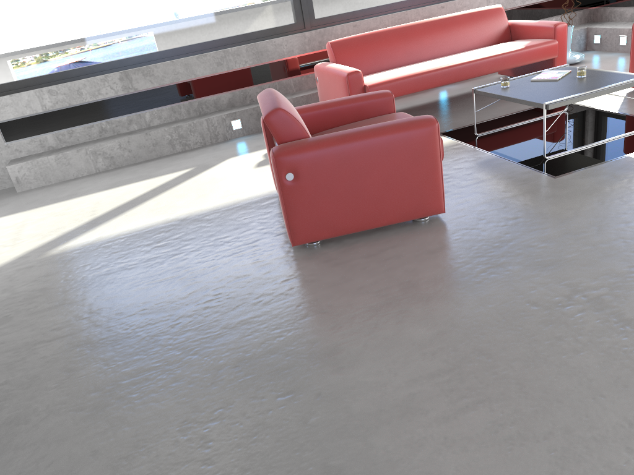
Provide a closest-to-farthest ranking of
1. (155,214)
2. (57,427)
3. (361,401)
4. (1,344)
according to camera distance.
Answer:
(361,401)
(57,427)
(1,344)
(155,214)

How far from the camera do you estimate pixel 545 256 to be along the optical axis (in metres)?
2.94

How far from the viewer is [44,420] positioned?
7.96 feet

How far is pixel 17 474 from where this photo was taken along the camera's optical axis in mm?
2155

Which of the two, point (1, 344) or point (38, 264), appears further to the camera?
point (38, 264)

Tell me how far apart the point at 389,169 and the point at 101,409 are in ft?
6.71

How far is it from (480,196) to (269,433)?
236cm

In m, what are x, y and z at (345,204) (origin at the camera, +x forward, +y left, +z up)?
(3.40, -0.18, 0.21)

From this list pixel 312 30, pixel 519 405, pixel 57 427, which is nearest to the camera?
pixel 519 405

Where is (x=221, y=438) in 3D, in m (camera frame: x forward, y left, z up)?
(2.14, 0.37, -0.79)

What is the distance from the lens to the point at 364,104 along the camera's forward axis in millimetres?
4175

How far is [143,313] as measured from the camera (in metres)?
3.13

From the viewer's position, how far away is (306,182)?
3307 millimetres

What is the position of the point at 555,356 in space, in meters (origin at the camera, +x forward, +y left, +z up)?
(2.24, -0.97, -0.49)

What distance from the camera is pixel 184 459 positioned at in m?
2.08

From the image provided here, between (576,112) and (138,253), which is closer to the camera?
(138,253)

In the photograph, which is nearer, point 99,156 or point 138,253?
point 138,253

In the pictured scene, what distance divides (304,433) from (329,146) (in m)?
1.73

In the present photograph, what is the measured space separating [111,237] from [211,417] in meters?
2.44

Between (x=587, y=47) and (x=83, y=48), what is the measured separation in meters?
6.55

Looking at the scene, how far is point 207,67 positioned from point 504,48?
3.33 meters

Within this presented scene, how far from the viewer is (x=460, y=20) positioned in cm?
637

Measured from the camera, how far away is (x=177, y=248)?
12.7ft
